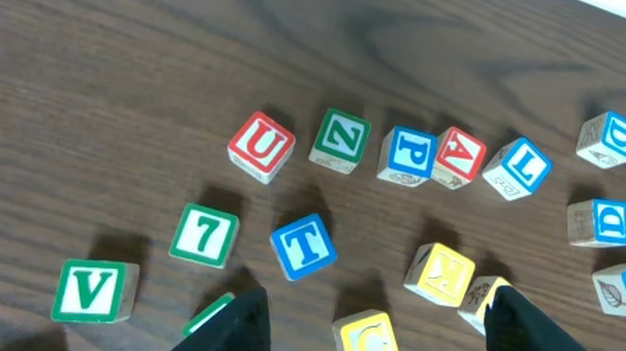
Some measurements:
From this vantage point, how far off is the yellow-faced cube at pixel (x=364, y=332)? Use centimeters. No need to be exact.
Estimated at 26 cm.
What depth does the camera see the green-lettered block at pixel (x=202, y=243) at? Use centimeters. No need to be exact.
Somewhere near 25 cm.
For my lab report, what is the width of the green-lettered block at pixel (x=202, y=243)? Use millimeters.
Around 31 mm, I'd say.
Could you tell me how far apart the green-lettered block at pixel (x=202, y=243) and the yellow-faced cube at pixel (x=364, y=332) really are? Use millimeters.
I'd say 104 mm.
